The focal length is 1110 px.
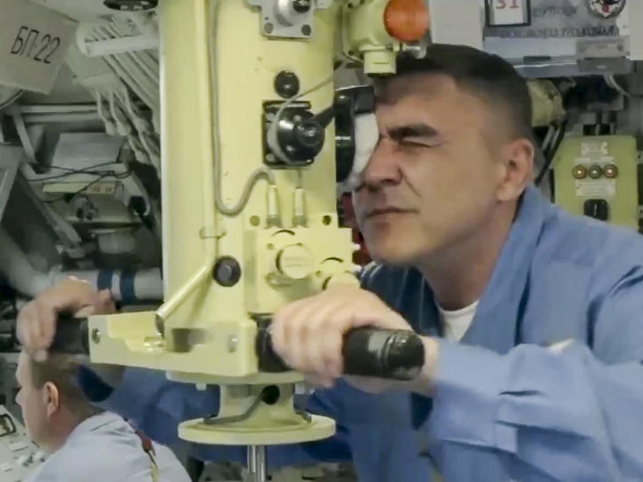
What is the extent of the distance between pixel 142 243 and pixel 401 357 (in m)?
3.70

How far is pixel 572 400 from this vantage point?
1.33 meters

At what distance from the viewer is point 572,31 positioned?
3097 mm

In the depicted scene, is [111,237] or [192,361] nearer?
[192,361]

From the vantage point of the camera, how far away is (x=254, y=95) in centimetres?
140

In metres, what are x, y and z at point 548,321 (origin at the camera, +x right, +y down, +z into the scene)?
(0.35, 0.12, 1.73)

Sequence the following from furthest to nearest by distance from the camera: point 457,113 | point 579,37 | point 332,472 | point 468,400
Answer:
point 332,472
point 579,37
point 457,113
point 468,400

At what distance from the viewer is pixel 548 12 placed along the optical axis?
3101 mm

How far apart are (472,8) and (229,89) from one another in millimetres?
1683

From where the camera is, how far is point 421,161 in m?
1.71

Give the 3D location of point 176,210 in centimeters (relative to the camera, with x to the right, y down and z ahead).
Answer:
(-19, -4, 147)

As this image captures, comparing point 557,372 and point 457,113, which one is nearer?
point 557,372

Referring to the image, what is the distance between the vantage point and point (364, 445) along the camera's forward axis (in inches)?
79.1

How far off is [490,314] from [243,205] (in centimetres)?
58

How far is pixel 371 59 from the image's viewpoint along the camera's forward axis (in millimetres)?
1483

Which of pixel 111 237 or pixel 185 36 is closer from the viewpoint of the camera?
pixel 185 36

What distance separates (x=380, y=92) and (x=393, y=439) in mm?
634

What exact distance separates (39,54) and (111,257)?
1.36 m

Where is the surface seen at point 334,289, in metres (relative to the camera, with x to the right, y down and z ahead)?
(0.02, 0.06, 1.33)

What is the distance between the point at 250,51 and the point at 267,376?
1.34ft

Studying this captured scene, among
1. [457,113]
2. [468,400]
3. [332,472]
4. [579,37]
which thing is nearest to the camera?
[468,400]

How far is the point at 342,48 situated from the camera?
4.97 feet

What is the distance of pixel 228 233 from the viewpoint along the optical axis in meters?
1.39
